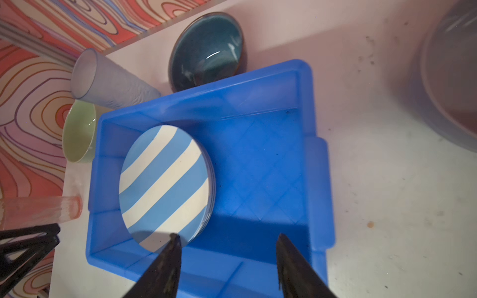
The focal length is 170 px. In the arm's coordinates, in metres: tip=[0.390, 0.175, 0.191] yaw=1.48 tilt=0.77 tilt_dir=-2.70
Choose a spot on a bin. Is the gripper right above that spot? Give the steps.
Bin: pixel (317, 180)
Going straight down, the gripper lands at: (278, 204)
Gap right in the image ≈ 0.051 m
Gap up in the image ≈ 0.033 m
Image right, in the arm's axes = (cos(yaw), sin(yaw)) = (cos(1.48), sin(1.48)) = (0.091, 0.996)
Image up, in the arm's axes = (-sin(yaw), cos(yaw)) = (-0.996, 0.091)
Move = gap right × image right + gap up × image up = 0.051 × (0.091, 0.996) + 0.033 × (-0.996, 0.091) = (-0.028, 0.054) m
New position = tip + move = (0.390, 0.175) + (-0.028, 0.054) = (0.362, 0.229) m
Distance to move = √((-0.028)² + 0.054²) = 0.061 m
Lined up (within 0.02 m)? 0.061 ≥ 0.02, so no
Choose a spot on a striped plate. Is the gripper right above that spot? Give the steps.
Striped plate: pixel (165, 188)
Going straight down, the gripper lands at: (278, 204)
Gap right in the image ≈ -0.182 m
Gap up in the image ≈ 0.022 m
Image right, in the arm's axes = (cos(yaw), sin(yaw)) = (cos(1.48), sin(1.48)) = (0.091, 0.996)
Image up, in the arm's axes = (-sin(yaw), cos(yaw)) = (-0.996, 0.091)
Move = gap right × image right + gap up × image up = -0.182 × (0.091, 0.996) + 0.022 × (-0.996, 0.091) = (-0.038, -0.179) m
New position = tip + move = (0.390, 0.175) + (-0.038, -0.179) = (0.352, -0.004) m
Distance to move = √((-0.038)² + (-0.179)²) = 0.183 m
Lined up (within 0.02 m)? 0.183 ≥ 0.02, so no
